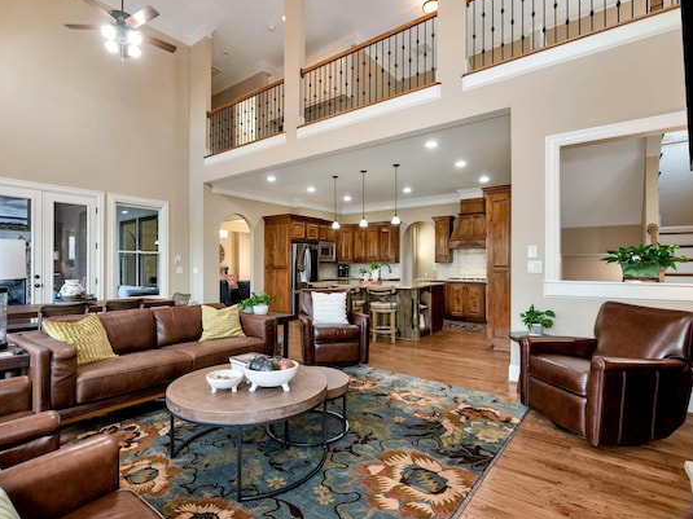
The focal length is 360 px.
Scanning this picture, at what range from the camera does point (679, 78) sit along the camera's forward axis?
306cm

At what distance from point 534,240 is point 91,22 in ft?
22.9

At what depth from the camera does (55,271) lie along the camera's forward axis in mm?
5002

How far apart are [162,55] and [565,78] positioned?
6415 mm

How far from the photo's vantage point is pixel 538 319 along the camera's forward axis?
3.50 metres

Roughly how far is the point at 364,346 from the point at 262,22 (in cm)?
599

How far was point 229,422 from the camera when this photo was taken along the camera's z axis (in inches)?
73.5

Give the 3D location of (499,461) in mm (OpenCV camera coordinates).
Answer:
(965, 1288, 2335)

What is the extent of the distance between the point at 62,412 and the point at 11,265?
3.59ft

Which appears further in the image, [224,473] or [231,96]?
[231,96]

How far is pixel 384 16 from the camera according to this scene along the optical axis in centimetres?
637

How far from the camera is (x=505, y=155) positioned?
5446 millimetres

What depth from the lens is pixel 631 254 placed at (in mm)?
3379

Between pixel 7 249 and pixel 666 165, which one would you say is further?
pixel 666 165

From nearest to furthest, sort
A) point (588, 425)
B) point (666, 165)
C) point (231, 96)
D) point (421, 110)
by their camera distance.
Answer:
point (588, 425)
point (421, 110)
point (666, 165)
point (231, 96)

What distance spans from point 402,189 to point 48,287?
649 cm

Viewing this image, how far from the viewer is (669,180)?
5.99 meters

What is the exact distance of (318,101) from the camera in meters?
7.11

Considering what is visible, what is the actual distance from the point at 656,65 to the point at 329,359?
4.12 m

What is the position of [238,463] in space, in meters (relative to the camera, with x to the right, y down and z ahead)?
(-0.57, 1.07, 1.84)

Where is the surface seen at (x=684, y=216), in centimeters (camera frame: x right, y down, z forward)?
(530, -67, 595)

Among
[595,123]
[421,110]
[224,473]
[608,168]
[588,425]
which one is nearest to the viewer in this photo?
[224,473]

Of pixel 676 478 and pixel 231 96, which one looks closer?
pixel 676 478
